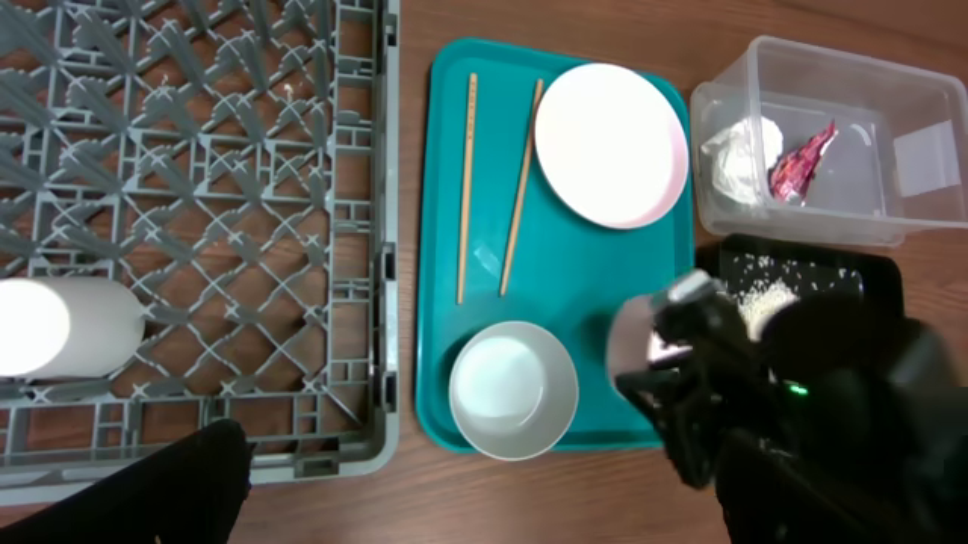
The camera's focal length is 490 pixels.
**Question:** Work out the vector from the gripper's fingertips to the white cup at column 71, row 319, giving x, y, z in mm along the camera axes x right, y down, z forward.
**Answer:** (-253, -5, 204)

